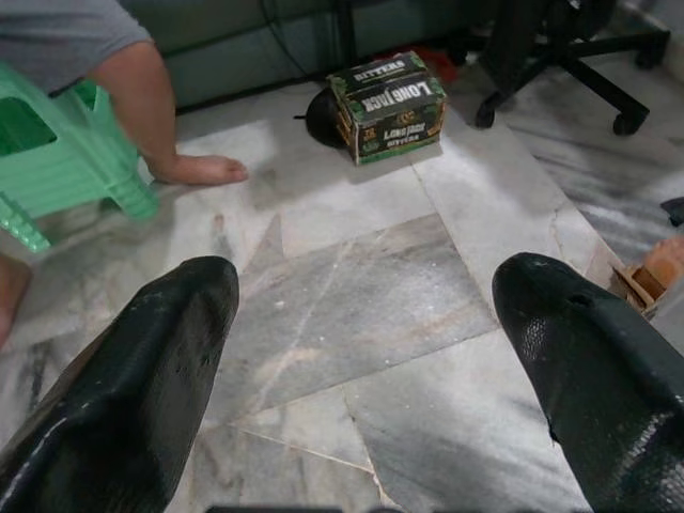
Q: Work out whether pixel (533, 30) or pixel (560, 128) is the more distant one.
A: Pixel (560, 128).
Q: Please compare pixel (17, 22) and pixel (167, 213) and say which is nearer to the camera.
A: Pixel (17, 22).
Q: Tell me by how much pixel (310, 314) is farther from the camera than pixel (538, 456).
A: Roughly 191 millimetres.
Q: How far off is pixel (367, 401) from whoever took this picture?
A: Roughly 758 millimetres.
